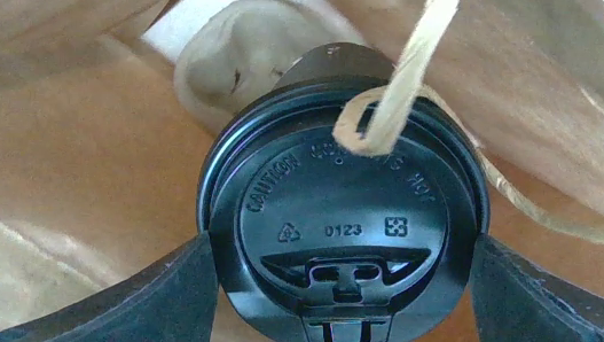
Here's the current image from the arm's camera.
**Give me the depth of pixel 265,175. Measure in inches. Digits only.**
5.1

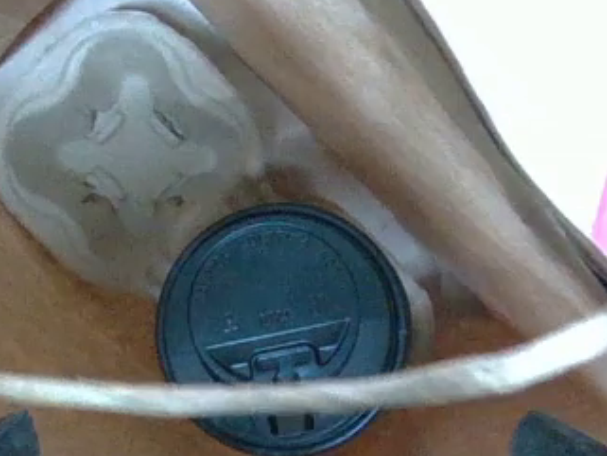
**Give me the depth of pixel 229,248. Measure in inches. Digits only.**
11.5

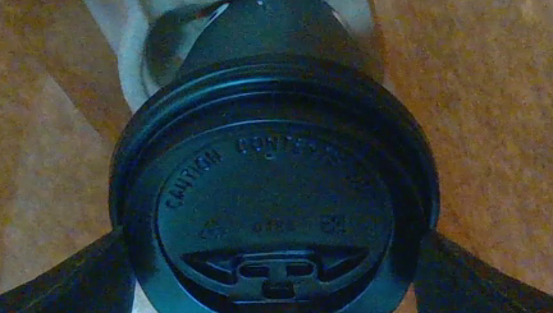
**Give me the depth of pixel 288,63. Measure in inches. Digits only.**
5.1

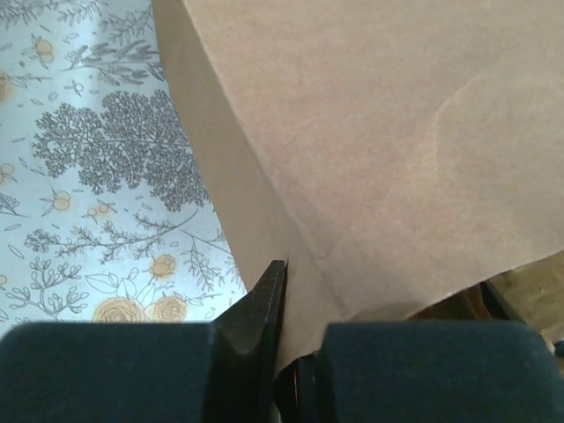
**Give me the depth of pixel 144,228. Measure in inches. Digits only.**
12.6

